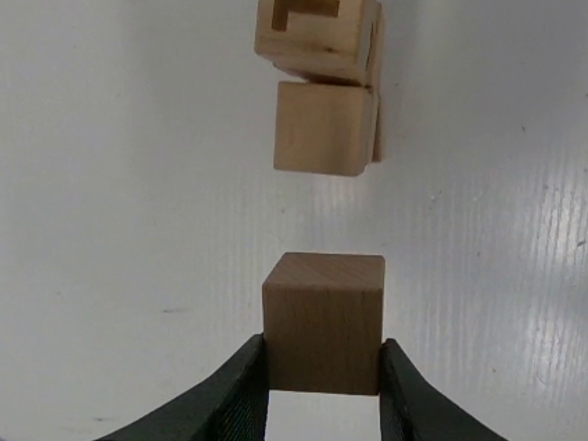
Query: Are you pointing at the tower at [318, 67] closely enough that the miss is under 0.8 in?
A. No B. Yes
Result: A
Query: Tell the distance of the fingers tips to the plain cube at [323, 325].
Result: 1.3 cm
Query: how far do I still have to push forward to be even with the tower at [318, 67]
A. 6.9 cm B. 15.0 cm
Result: A
